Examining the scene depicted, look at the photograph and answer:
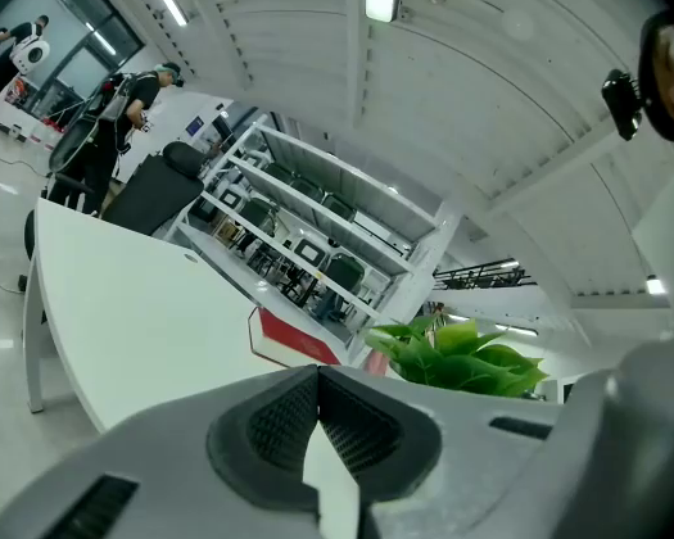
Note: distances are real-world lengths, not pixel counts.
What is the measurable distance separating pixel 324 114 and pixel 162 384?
2.981 meters

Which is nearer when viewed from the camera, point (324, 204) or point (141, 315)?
point (141, 315)

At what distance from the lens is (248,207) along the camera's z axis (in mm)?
1549

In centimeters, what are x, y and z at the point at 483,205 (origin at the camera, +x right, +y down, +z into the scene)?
(169.1, -72.3, 192.8)

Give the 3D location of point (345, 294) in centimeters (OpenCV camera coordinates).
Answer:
(6.3, 17.2, 132.7)

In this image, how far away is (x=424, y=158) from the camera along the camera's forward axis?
6.720 feet

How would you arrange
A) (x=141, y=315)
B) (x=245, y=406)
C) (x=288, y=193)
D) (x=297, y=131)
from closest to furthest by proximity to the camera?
(x=245, y=406)
(x=141, y=315)
(x=288, y=193)
(x=297, y=131)

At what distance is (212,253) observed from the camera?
141.9cm

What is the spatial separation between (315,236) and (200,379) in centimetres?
136.6

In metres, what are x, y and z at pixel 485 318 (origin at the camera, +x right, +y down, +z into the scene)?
(4.146, 1.335, 4.666)

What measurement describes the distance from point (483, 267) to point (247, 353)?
19.883 ft

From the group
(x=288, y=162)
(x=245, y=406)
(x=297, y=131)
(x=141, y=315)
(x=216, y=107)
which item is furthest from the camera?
(x=297, y=131)

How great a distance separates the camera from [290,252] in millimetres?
1376

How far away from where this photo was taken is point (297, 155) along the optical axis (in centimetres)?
169.7

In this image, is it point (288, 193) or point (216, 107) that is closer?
point (288, 193)

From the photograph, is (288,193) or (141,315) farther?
(288,193)

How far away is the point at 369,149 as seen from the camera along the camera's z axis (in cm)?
213.1

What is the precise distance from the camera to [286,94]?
6.803ft

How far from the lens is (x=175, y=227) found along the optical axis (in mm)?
1363

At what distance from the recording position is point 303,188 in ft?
5.054

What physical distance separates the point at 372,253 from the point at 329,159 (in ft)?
2.810

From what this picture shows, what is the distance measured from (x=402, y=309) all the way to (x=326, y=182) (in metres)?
1.452

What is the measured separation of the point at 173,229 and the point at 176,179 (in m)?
0.897
